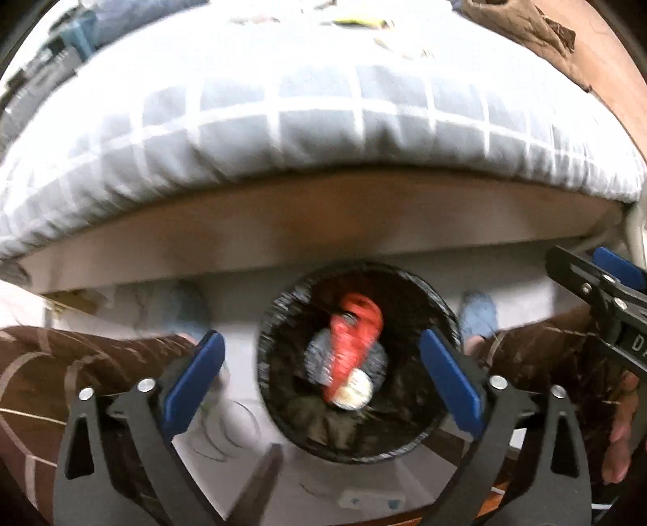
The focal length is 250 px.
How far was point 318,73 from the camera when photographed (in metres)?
0.116

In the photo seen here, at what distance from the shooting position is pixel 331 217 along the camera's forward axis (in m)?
0.242

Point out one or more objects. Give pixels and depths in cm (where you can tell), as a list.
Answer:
- black-lined round bin (279, 319): 31.2 cm
- crumpled red plastic bag (356, 344)

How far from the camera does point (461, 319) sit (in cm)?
52.2

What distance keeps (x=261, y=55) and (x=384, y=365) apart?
522 millimetres

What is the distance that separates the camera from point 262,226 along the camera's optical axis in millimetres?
243

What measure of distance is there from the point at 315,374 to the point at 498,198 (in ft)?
1.335

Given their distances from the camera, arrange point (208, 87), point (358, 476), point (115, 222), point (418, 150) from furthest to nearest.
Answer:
point (358, 476) > point (115, 222) > point (418, 150) > point (208, 87)

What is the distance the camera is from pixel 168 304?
529 mm

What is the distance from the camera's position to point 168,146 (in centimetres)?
12.2

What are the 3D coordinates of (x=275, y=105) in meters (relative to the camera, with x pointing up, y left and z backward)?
(0.090, 0.025, -0.117)

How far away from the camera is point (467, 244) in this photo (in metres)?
0.342

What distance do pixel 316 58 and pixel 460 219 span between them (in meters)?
0.241

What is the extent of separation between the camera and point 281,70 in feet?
0.374

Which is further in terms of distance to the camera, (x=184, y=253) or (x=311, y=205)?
(x=184, y=253)

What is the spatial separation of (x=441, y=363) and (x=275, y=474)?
492mm

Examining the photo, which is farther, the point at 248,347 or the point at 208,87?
the point at 248,347

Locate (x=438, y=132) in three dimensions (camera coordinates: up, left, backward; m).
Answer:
(0.086, -0.075, -0.130)
